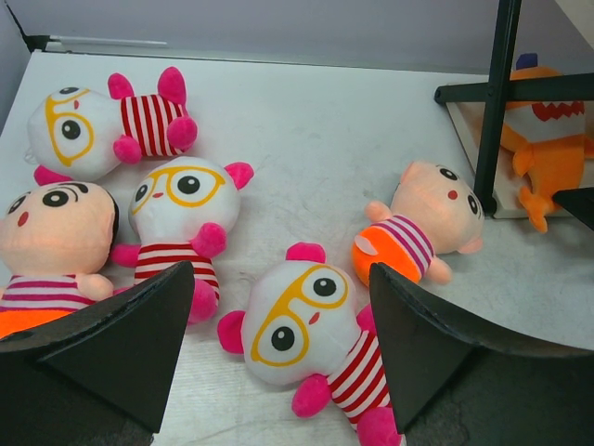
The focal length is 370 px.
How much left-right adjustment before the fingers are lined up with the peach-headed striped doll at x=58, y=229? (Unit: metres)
left 0.206 metres
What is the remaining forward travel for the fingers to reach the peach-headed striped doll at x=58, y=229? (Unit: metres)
0.116 metres
